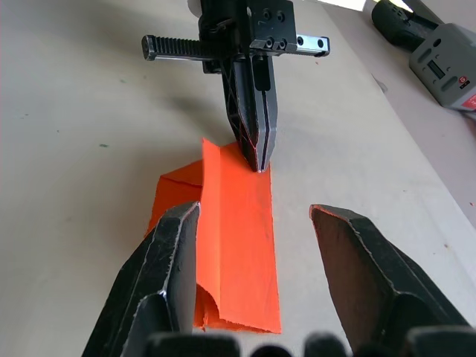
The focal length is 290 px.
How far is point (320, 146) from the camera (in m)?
0.248
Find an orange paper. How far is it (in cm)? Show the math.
Pixel: (236, 284)
Opposite edges: (205, 140), (217, 327)
Apparent span = √((217 − 205)² + (327 − 140)²) = 187 px
Physical span ≈ 10.1 cm
Depth = focal length × physical span / apparent span = 290 × 10.1 / 187 = 15.7 cm
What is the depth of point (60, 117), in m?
0.169
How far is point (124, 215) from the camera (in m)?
0.152
